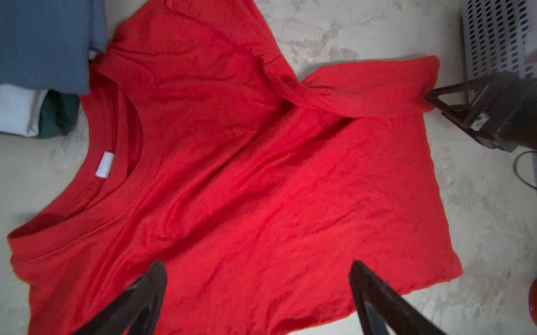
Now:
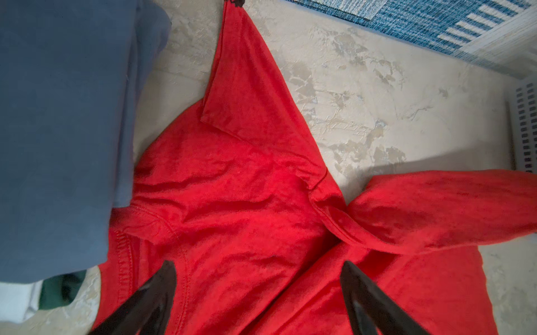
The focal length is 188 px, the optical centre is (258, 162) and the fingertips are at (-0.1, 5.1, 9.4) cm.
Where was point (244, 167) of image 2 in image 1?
[208, 50]
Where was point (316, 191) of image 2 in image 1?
[270, 65]
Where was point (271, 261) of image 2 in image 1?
[234, 126]
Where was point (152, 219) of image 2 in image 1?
[127, 73]
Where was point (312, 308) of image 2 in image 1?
[271, 164]
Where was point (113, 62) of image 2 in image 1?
out of view
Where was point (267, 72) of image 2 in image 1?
out of view
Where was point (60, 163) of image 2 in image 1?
out of view
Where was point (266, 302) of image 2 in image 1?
[229, 154]
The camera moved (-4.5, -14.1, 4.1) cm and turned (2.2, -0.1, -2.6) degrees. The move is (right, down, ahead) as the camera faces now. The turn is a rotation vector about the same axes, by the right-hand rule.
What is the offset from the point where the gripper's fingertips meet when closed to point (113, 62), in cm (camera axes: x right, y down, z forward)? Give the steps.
Same point in image 1: out of view, so can't triangulate
Depth ≈ 13.3 cm
Right of the camera ≈ -10.2 cm
Down from the camera ≈ -6.6 cm
Offset = (right, down, depth) − fingertips = (-10.2, -6.6, 13.3) − (-0.1, 5.1, 9.4) = (-10.1, -11.7, 3.9) cm
Would closing now pinch that exact spot? no
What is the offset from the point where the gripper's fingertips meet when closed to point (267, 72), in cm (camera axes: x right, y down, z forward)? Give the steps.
Same point in image 1: out of view, so can't triangulate
Depth ≈ 23.3 cm
Right of the camera ≈ 1.2 cm
Down from the camera ≈ -10.4 cm
Offset = (right, down, depth) − fingertips = (1.2, -10.4, 23.3) − (-0.1, 5.1, 9.4) = (1.3, -15.5, 13.9) cm
Would closing now pinch that exact spot? no
